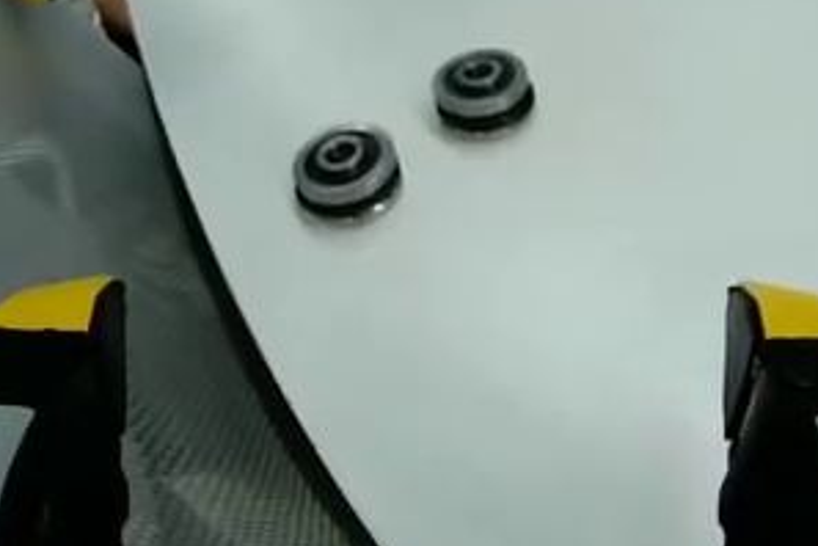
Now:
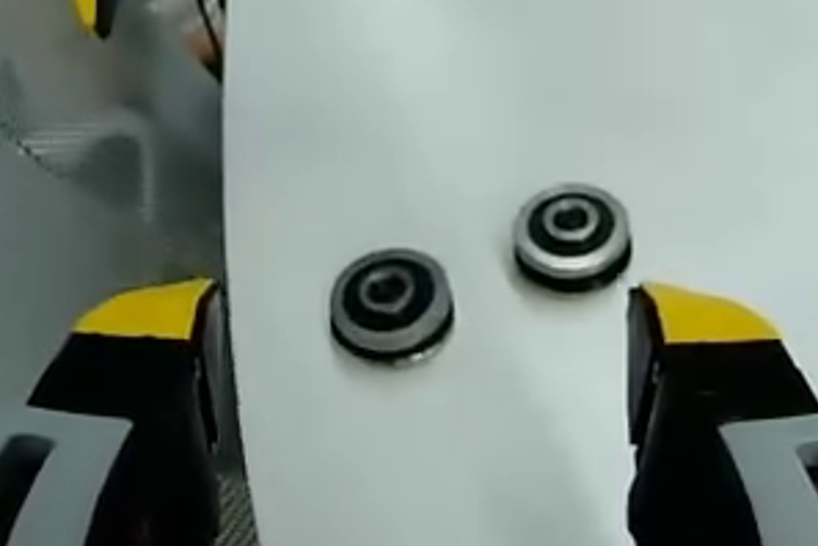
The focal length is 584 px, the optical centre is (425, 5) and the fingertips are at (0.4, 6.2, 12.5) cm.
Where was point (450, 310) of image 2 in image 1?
[396, 162]
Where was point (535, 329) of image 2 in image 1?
[464, 165]
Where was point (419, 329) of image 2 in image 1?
[372, 179]
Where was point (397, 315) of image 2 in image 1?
[352, 170]
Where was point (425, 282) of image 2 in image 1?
[371, 143]
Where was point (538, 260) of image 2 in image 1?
[456, 107]
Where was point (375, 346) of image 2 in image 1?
[338, 200]
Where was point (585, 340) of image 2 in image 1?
[511, 163]
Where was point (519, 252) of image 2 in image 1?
[439, 104]
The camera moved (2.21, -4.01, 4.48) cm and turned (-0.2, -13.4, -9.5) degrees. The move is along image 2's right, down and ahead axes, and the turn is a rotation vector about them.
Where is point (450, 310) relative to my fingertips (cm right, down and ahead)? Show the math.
In image 1: (396, 162)
Lens distortion: too large to triangulate
Estimated depth ≈ 17.3 cm
Right of the camera ≈ 0.8 cm
Down from the camera ≈ 10.0 cm
Offset = (right, down, depth) - fingertips = (0.8, 10.0, 17.3) - (0.4, 6.2, 12.5) = (0.4, 3.8, 4.8) cm
If I closed now, would that point be between the fingertips? no
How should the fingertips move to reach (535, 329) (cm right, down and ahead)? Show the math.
In image 1: (464, 165)
Lens distortion: too large to triangulate
Estimated depth ≈ 17.4 cm
Right of the camera ≈ 3.7 cm
Down from the camera ≈ 11.0 cm
Offset = (right, down, depth) - fingertips = (3.7, 11.0, 17.4) - (0.4, 6.2, 12.5) = (3.3, 4.8, 4.9) cm
If I closed now, would that point be between the fingertips? no
